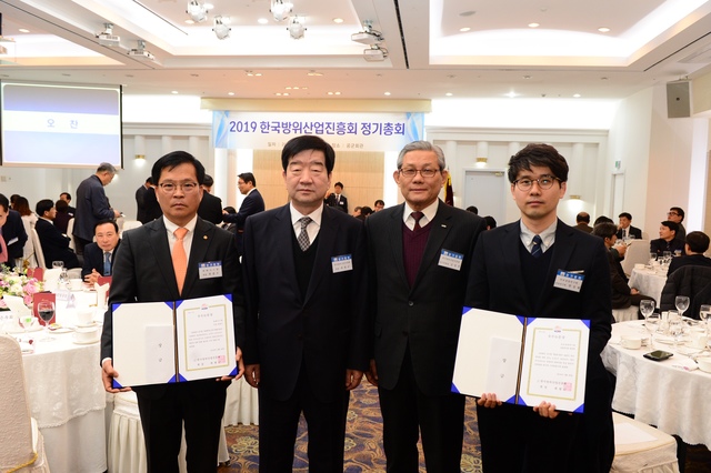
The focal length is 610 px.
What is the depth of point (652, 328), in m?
2.971
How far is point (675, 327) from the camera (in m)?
3.162
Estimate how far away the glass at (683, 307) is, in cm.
352.1
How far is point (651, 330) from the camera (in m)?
2.971
